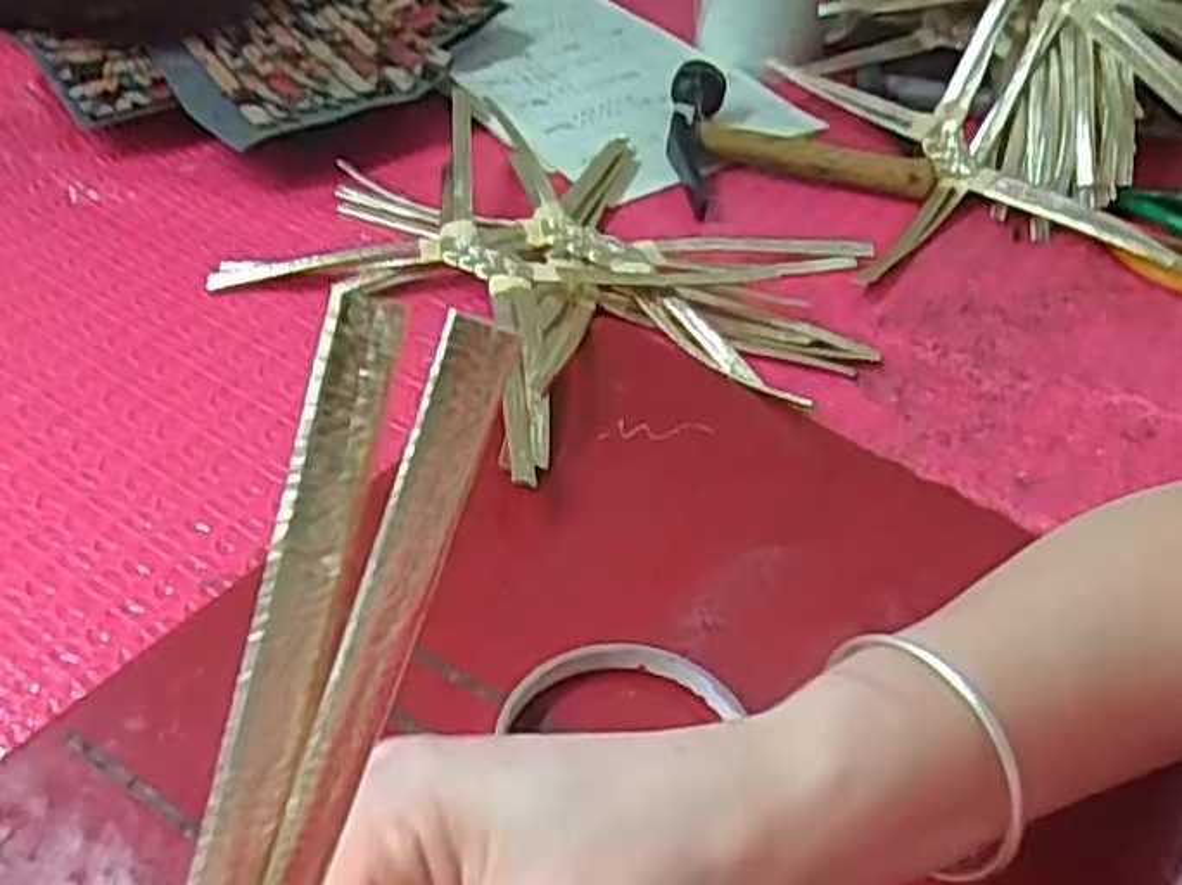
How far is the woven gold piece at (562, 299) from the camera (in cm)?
53.1
